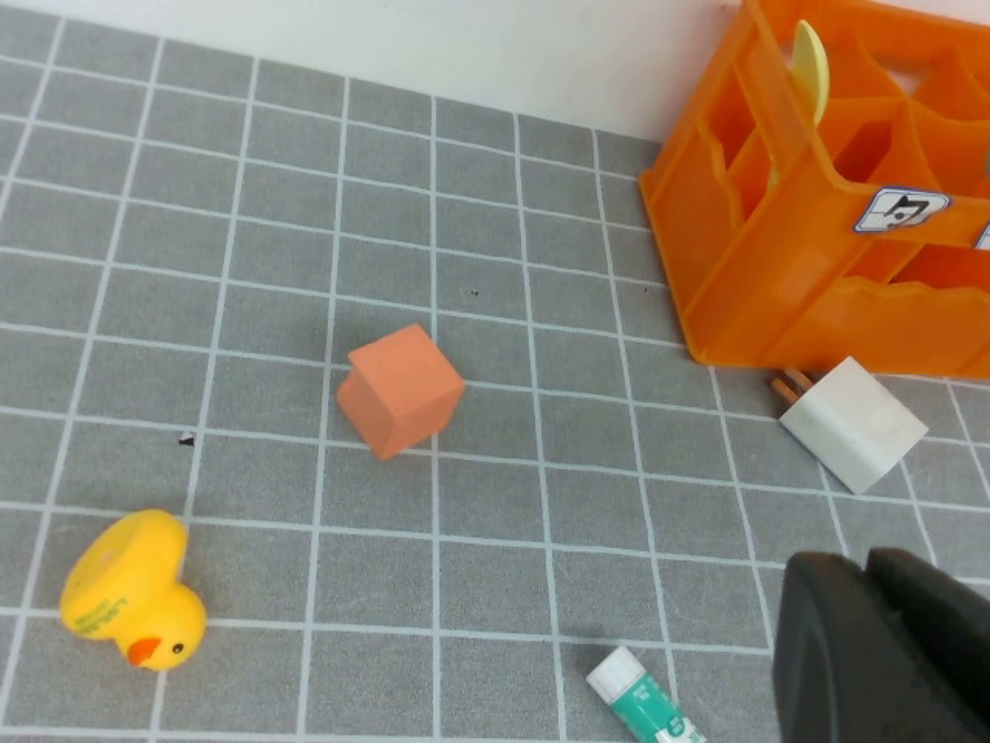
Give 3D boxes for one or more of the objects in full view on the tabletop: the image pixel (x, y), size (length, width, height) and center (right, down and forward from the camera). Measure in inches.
yellow rubber duck: [124, 588]; [1.9, 1.6, 1.7]; [-4.9, 3.1, 12.6] in
orange cube: [399, 390]; [1.5, 1.5, 1.5]; [-1.7, 0.5, 15.6] in
white power adapter: [846, 420]; [2.5, 1.6, 1.2]; [6.7, 1.0, 18.3] in

